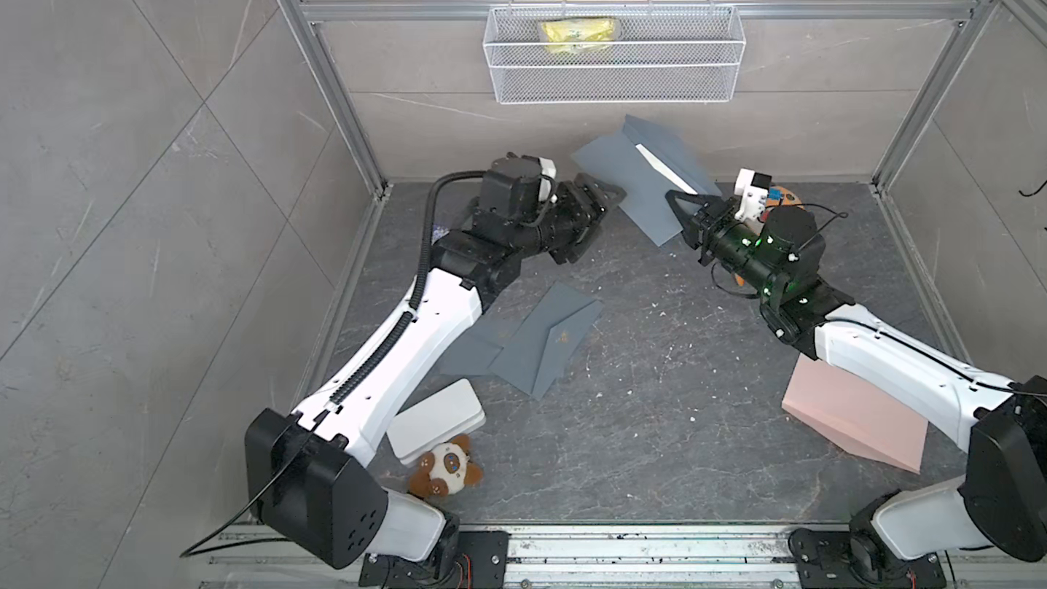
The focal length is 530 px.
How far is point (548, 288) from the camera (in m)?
1.045
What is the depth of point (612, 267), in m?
1.085
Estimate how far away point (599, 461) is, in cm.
84.4
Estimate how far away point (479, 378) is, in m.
0.934
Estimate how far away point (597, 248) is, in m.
1.109
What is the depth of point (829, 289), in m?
0.637
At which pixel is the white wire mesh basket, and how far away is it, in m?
(666, 60), 0.899 m
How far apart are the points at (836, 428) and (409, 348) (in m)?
0.714
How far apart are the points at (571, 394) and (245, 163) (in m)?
0.640
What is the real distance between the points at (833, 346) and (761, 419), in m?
0.360
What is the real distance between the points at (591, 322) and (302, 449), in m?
0.589
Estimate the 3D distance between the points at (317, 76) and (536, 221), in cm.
68.9
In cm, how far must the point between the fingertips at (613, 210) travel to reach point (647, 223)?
5.3
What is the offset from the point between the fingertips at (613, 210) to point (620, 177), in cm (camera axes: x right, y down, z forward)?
1.1, -5.0, 3.4
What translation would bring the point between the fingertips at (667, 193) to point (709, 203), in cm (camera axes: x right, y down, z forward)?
5.3, 1.5, -4.1
